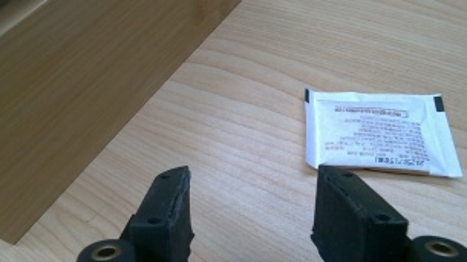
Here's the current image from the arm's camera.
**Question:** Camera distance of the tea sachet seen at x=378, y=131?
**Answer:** That's 158 mm.

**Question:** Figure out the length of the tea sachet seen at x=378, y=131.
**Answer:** About 68 mm, I think.

